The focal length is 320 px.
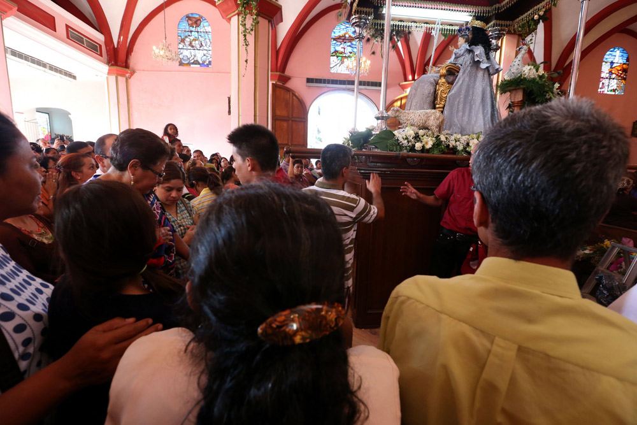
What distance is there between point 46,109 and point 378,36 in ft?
45.2

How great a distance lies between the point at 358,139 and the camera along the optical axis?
121 inches

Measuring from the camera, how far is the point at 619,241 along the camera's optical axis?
10.5ft

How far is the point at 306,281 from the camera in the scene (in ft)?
1.68

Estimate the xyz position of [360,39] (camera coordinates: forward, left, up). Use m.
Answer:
(3.85, -0.52, 2.11)

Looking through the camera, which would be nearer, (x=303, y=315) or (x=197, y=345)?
(x=303, y=315)

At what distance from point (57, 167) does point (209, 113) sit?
9178mm

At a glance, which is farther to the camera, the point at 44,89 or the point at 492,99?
the point at 44,89

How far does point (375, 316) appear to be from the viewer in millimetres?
2934

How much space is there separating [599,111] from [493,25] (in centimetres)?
431

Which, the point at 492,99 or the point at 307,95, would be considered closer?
the point at 492,99

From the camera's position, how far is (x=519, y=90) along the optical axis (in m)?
3.28

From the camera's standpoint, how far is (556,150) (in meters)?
0.65

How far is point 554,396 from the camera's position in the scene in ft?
2.02

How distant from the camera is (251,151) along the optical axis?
2225 millimetres

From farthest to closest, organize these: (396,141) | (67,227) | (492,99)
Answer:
(492,99)
(396,141)
(67,227)

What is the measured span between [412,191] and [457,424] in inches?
83.6

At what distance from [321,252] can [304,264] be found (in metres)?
0.04

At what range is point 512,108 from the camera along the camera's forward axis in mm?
3416

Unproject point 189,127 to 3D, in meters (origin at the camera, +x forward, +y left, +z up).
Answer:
(11.24, 4.59, 3.04)

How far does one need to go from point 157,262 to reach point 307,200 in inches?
47.1

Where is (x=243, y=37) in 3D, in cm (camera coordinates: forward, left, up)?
(505, 120, 280)

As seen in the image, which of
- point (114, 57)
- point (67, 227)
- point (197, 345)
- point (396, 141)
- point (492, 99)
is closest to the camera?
point (197, 345)
